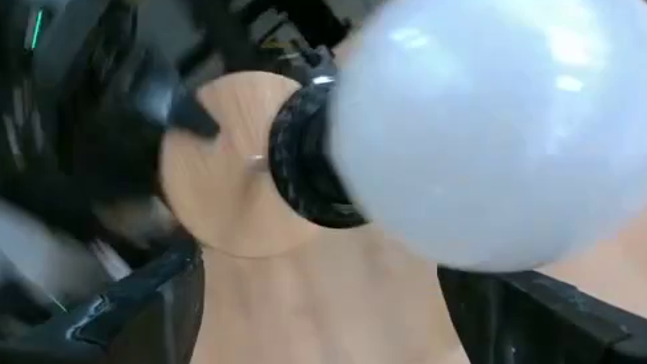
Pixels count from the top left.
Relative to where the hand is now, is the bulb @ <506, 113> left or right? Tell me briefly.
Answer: My answer: right.
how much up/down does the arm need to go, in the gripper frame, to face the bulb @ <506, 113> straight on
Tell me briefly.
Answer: Looks like 0.042 meters up.
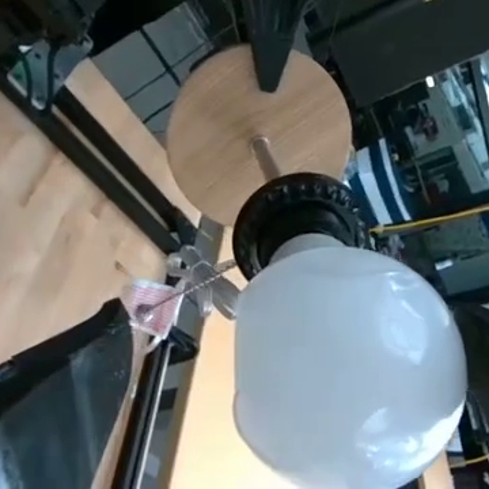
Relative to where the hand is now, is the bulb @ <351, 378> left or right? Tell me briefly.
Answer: My answer: right.
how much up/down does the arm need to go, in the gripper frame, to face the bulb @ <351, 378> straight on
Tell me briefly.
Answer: Looks like 0.010 meters down.
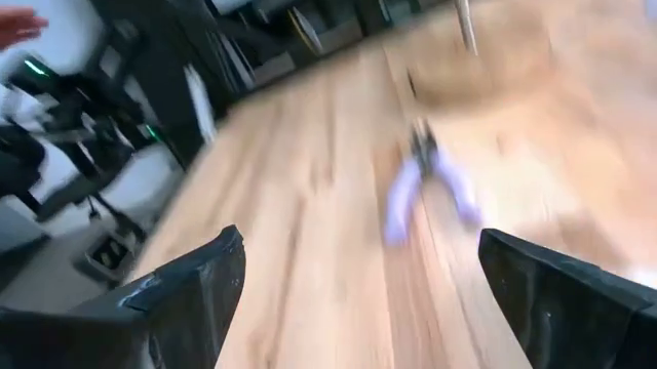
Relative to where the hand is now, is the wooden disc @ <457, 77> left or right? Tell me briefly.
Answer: My answer: right.
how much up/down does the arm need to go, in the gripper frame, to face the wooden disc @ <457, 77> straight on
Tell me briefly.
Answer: Looks like 0.041 meters up.
